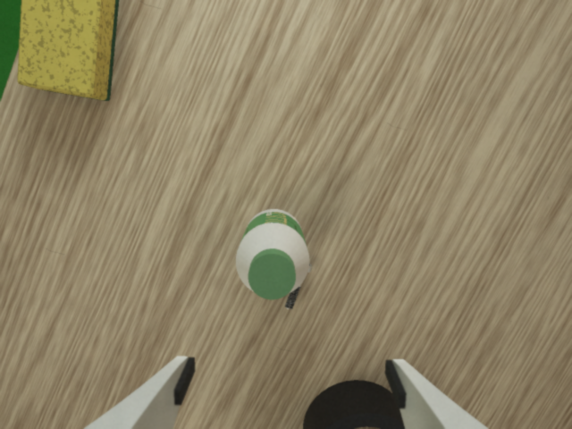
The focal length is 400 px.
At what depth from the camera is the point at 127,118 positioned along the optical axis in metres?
0.335

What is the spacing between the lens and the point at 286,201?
0.349 meters

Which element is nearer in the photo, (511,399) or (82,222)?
(82,222)

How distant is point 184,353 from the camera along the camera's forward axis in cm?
37.1

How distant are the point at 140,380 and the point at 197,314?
0.086 m

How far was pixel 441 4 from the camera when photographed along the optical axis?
1.065ft

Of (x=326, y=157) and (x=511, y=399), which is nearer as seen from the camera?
(x=326, y=157)

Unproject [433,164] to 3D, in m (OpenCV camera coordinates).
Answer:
(0.129, -0.044, 0.346)

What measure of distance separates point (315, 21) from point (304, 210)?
0.517ft

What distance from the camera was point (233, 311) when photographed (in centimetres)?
36.5

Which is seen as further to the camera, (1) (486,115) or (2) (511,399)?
(2) (511,399)

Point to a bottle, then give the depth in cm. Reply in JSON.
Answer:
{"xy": [273, 255], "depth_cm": 24.4}

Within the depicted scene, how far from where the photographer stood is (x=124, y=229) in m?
0.350

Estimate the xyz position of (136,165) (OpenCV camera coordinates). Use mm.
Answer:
(-129, -42, 341)

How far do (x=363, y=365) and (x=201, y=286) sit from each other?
171mm

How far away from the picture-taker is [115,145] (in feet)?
1.109

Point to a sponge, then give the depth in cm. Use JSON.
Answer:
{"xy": [68, 46], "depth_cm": 29.2}

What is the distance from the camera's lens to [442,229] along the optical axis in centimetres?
35.6

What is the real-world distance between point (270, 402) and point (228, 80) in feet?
0.982
